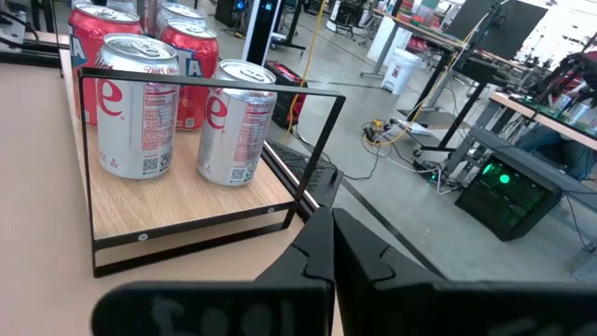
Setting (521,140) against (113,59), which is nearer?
(113,59)

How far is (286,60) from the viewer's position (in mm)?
3972

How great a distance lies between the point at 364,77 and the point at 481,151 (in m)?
3.034

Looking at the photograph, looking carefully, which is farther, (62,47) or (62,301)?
(62,47)

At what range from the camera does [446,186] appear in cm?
284.3

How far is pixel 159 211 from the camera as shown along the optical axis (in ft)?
0.909

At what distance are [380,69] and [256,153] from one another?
17.717ft

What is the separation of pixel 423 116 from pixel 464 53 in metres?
0.867

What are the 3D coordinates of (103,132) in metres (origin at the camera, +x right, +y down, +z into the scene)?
(-0.175, -0.032, 0.260)

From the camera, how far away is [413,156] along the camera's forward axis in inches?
125.61

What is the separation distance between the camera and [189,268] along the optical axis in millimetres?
293

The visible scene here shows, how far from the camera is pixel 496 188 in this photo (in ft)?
7.824

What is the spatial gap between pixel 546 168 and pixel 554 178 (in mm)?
101

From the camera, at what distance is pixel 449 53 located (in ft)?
9.211

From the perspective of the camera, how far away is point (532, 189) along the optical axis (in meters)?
2.195

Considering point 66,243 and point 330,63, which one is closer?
point 66,243

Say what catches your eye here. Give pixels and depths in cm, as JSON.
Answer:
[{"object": "shelf", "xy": [187, 202], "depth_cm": 29.8}]

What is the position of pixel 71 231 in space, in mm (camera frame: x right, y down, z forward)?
(-220, 59, 282)
